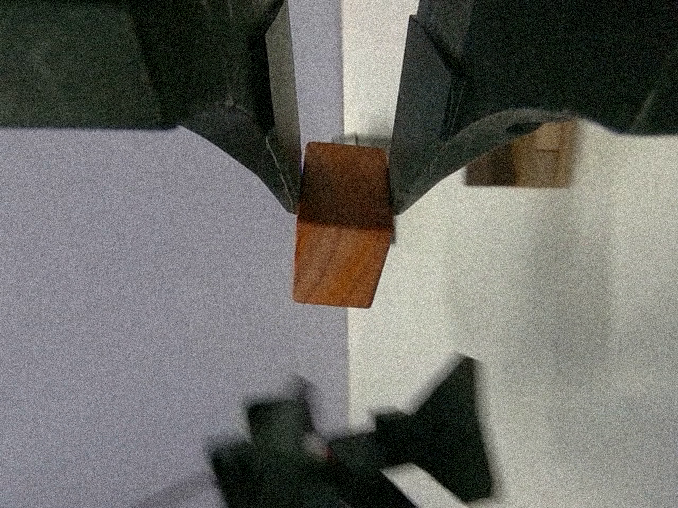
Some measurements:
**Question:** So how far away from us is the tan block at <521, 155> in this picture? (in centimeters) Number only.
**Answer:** 32.4

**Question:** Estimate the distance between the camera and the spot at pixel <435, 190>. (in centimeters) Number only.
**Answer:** 51.1

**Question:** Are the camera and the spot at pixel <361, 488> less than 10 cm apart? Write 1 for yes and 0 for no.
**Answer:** 0

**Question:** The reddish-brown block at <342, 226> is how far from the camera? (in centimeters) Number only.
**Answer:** 12.4

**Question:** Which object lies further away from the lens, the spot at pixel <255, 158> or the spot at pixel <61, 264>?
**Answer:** spot at pixel <61, 264>

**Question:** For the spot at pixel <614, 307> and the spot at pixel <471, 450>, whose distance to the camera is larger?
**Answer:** spot at pixel <614, 307>

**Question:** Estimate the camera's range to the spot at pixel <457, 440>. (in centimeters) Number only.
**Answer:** 23.1

